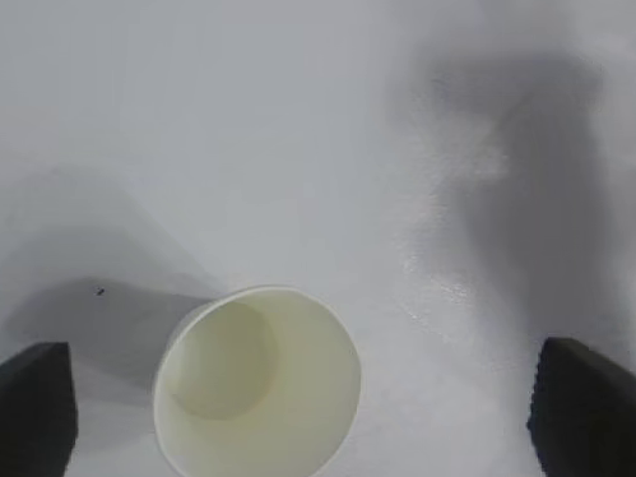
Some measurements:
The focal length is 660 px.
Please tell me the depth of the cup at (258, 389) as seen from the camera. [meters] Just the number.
0.297
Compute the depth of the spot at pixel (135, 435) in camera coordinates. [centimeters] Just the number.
28.1
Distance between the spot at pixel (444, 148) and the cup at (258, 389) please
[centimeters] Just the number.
15.2
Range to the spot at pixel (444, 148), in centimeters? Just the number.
33.8
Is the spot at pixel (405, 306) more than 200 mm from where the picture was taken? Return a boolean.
true
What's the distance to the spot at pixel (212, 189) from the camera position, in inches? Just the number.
11.7
